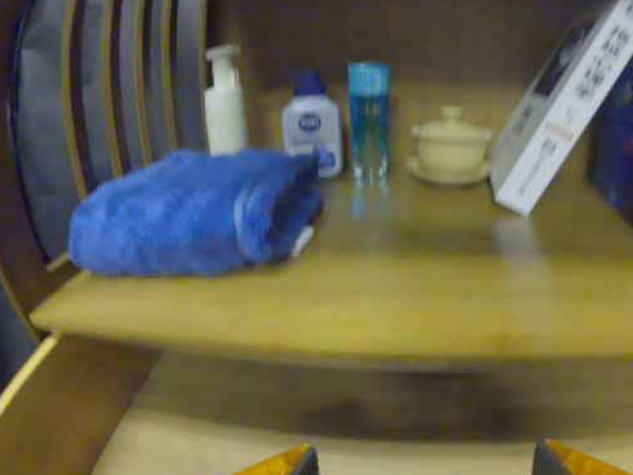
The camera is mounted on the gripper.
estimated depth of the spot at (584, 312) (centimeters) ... 18.3
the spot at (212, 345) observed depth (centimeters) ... 20.3
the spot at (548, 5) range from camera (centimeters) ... 35.3
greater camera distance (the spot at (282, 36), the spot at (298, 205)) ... spot at (282, 36)
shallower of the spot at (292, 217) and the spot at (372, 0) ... spot at (292, 217)
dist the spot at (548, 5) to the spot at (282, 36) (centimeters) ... 31.1
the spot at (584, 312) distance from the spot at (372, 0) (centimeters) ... 43.7
